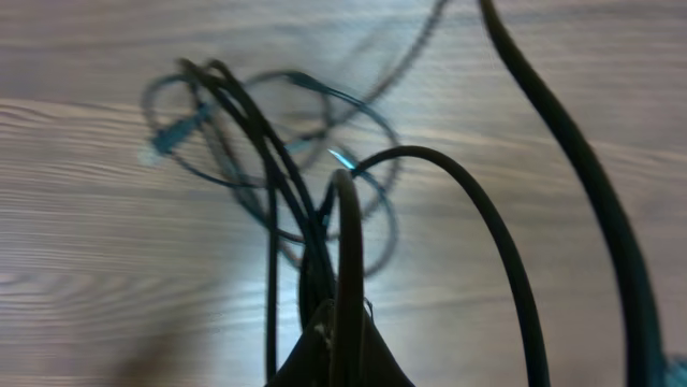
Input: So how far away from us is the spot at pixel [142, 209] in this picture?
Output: approx. 31.7 cm
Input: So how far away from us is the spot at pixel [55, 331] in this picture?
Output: approx. 34.8 cm
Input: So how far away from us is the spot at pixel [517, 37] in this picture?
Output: approx. 29.7 cm
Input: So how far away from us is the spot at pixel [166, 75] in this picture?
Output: approx. 28.5 cm
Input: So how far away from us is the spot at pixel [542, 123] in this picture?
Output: approx. 32.2 cm
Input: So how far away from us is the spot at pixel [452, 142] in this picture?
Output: approx. 32.1 cm
